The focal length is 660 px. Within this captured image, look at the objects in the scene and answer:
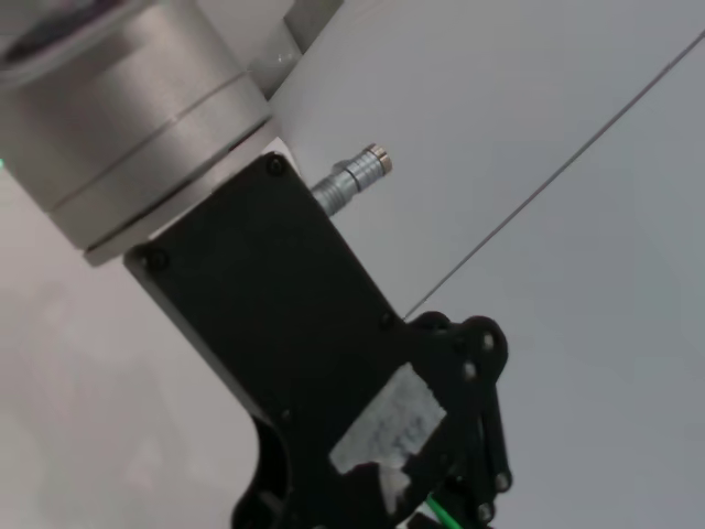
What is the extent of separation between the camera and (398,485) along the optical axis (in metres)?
0.18

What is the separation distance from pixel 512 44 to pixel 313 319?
44.8 centimetres

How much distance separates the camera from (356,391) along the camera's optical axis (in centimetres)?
17.8

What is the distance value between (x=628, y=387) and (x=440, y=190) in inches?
9.10

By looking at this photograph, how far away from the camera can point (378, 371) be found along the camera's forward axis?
7.11 inches

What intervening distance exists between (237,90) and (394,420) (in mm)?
96

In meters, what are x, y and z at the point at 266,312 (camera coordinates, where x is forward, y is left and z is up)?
(0.166, 0.023, -0.012)

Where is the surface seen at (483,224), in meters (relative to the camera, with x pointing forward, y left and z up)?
(0.533, -0.098, 0.033)

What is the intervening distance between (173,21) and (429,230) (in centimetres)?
43.9

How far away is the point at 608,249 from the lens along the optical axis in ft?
1.50

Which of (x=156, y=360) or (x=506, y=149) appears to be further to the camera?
(x=506, y=149)

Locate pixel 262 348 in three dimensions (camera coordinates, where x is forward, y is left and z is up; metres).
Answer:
(0.166, 0.024, -0.021)

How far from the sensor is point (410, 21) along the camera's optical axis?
0.66m

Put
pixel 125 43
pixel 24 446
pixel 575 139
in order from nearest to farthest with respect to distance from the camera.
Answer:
1. pixel 125 43
2. pixel 24 446
3. pixel 575 139

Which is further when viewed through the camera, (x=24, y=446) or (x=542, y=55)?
(x=542, y=55)

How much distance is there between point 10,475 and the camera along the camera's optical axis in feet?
1.01

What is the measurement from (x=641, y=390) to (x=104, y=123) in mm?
371

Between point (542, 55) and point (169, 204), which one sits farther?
point (542, 55)

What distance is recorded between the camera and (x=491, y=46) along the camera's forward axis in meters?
0.57

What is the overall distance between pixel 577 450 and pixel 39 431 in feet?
1.03

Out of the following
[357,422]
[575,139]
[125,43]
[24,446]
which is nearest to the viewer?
[125,43]

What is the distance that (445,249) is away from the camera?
0.56 metres

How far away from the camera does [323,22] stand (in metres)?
0.80
